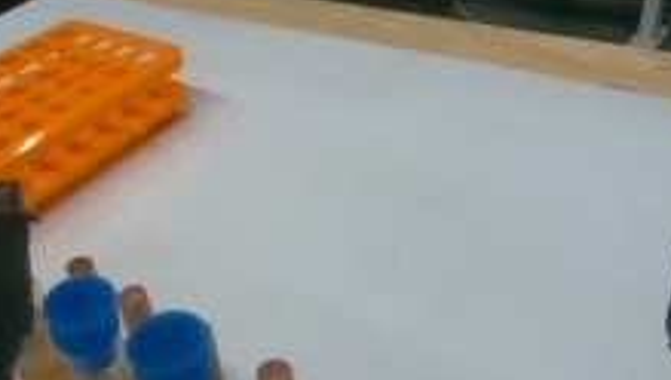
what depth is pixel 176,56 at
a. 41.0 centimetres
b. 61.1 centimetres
a. 41.0 centimetres
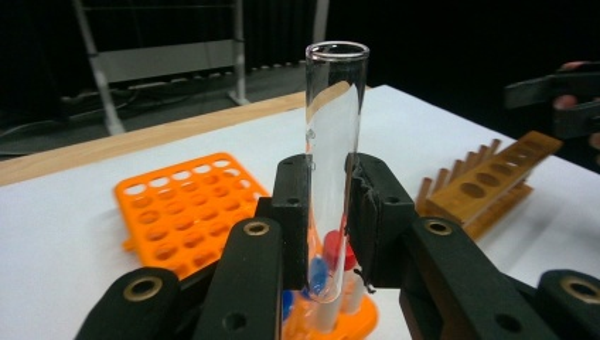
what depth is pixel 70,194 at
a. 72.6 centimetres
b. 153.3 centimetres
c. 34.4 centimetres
c. 34.4 centimetres
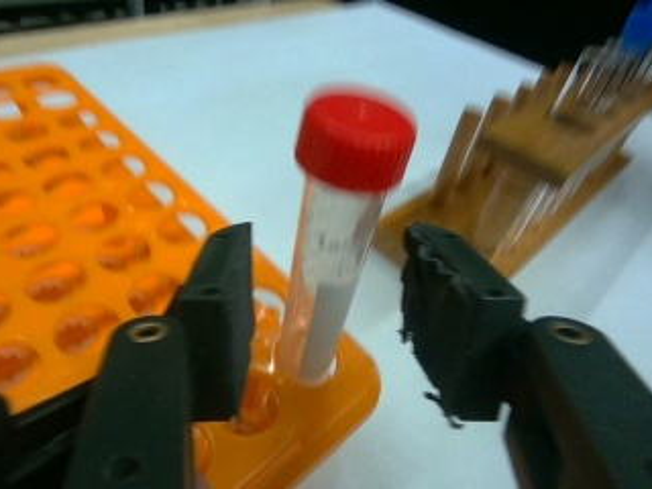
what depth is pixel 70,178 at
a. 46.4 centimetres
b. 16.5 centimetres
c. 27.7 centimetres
b. 16.5 centimetres
